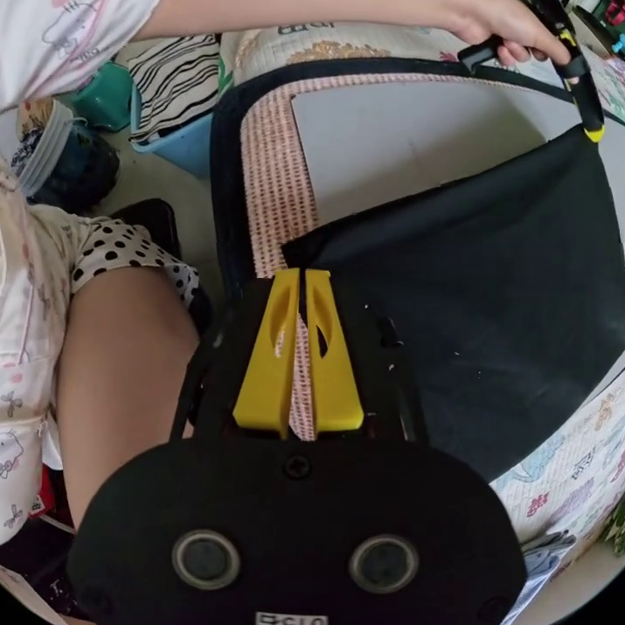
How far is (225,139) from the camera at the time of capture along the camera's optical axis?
0.340 m

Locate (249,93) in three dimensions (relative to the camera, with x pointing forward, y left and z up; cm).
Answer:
(32.5, 11.2, 39.1)

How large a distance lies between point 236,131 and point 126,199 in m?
1.296

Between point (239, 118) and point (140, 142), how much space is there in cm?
73.3

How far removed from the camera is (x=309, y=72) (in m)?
0.305

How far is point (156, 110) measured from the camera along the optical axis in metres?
0.657

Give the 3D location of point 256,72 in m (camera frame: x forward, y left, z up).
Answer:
(0.355, 0.116, 0.504)

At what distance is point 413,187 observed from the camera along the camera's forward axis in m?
0.301

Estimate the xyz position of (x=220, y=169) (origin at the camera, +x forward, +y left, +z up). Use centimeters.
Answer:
(34.4, 15.1, 23.3)

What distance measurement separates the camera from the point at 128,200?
1111 mm

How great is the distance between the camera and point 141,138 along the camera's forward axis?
68.0 centimetres

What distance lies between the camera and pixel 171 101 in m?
0.632

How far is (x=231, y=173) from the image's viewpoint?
1.128 ft

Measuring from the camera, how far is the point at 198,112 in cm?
63.2
